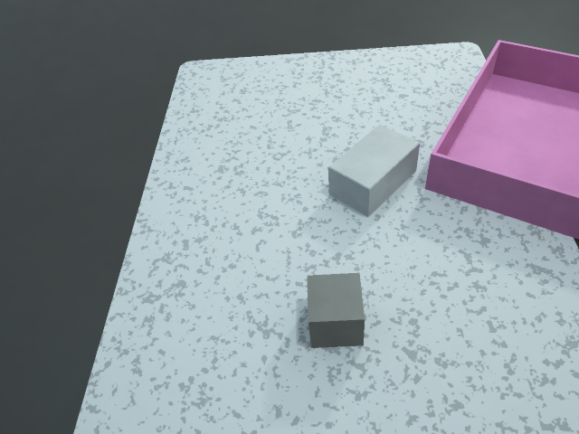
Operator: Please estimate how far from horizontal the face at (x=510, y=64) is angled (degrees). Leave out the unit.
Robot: 90
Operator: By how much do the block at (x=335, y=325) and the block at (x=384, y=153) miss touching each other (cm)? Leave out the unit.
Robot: 9
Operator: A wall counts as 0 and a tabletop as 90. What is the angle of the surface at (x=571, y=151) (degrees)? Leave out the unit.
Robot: 90
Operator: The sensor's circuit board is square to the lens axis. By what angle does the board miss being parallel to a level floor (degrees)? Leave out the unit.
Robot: 42
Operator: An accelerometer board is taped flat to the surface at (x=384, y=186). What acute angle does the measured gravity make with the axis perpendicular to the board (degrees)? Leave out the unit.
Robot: 90
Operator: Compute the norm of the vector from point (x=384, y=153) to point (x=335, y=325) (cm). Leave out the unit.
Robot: 18
